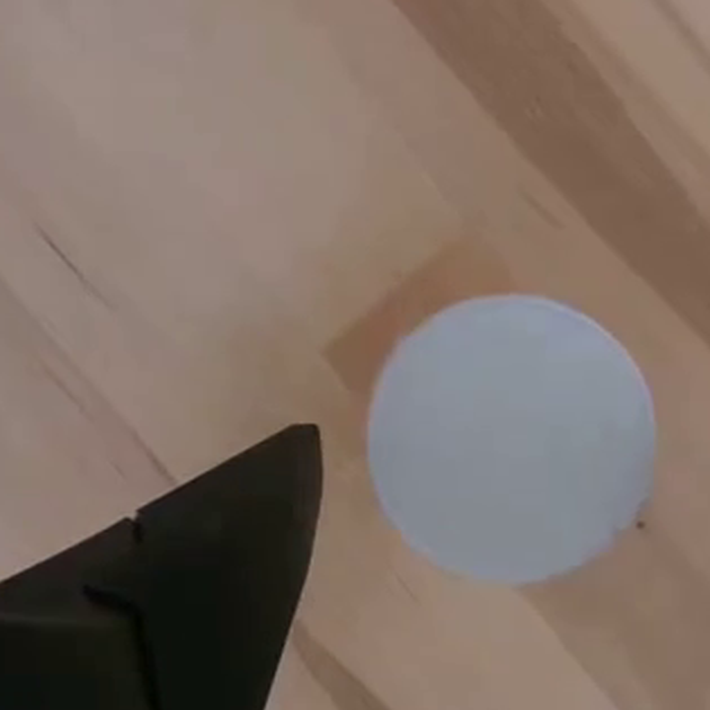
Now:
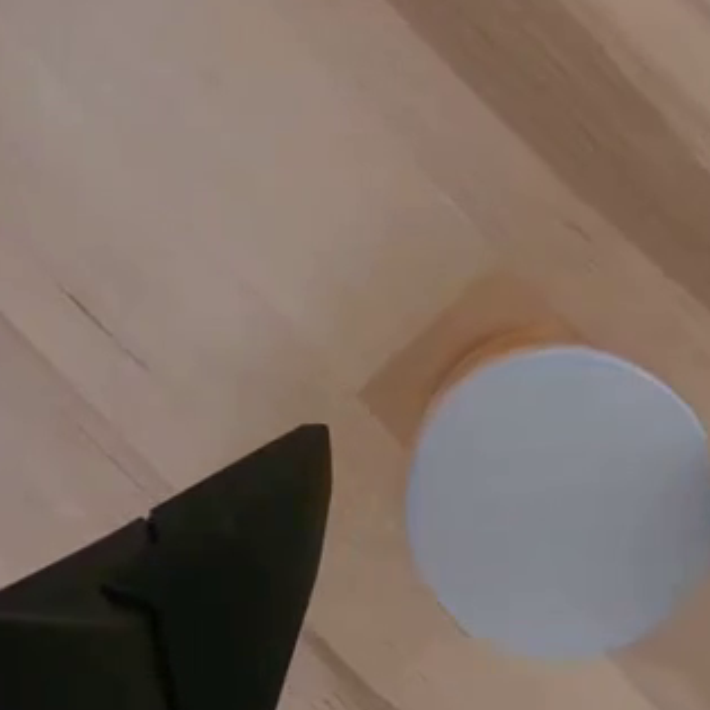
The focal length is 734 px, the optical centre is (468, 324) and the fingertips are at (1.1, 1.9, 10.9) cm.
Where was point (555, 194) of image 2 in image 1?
[522, 173]
